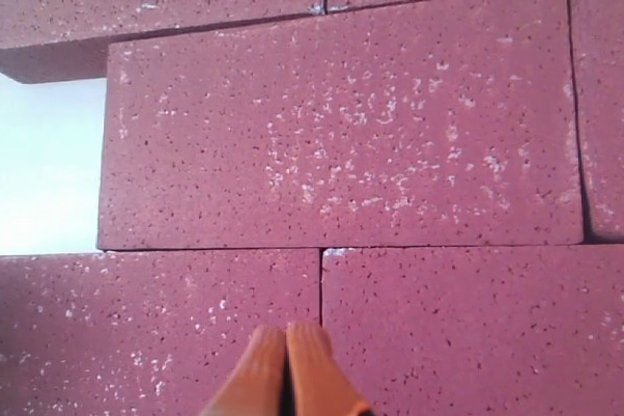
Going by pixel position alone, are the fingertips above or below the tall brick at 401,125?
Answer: below
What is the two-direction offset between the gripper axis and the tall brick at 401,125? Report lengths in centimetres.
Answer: right 5.4, up 3.3
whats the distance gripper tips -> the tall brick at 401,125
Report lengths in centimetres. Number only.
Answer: 15.5
